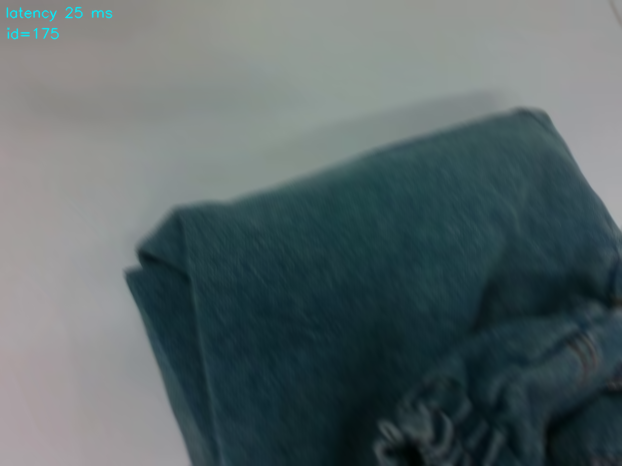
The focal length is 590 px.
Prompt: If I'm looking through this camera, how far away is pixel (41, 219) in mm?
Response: About 208 millimeters from the camera.

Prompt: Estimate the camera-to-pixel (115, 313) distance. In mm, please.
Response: Somewhere near 208 millimeters.

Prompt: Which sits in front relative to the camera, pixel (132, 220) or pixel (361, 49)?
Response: Closer: pixel (132, 220)

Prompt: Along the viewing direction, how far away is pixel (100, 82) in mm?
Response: I'd estimate 231 millimeters.

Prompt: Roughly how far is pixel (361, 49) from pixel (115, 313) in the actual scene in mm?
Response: About 169 millimeters.

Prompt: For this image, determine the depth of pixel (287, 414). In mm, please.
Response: Around 186 millimeters.

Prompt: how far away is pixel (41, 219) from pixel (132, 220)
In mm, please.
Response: I get 30 millimeters.

